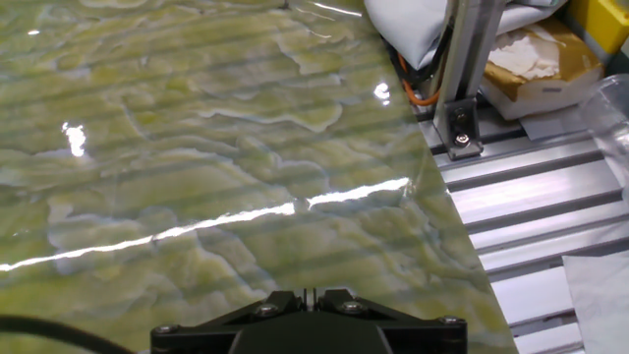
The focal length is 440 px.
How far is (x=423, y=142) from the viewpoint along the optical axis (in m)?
0.403

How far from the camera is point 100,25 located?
0.522m

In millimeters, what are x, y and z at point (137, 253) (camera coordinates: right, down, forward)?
(-144, 64, 356)

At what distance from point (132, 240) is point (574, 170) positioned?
14.71 inches

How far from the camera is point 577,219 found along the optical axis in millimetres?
354

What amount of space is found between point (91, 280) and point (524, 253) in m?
0.333

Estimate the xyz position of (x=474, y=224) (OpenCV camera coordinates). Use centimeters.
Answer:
(12.5, 4.1, 35.5)

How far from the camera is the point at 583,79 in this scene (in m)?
0.383

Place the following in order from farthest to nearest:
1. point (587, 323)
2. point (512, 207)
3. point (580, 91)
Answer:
point (580, 91) > point (512, 207) > point (587, 323)

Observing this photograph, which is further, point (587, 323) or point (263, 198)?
point (263, 198)

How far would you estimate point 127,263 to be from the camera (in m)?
0.352

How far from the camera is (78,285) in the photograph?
344 mm

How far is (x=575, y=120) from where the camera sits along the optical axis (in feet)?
1.328

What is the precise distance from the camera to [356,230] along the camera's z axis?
0.357 meters

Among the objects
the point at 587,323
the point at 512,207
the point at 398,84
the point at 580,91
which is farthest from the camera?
the point at 398,84

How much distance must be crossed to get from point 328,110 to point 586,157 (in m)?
0.231

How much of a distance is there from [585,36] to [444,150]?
180mm

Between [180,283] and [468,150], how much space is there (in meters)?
0.262

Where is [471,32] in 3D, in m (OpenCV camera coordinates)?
(0.111, -0.101, 0.321)

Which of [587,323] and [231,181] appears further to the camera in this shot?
[231,181]

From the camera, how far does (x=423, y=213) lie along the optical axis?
0.363m

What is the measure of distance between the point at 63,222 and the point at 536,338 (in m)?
0.377

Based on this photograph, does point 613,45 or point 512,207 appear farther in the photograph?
point 613,45
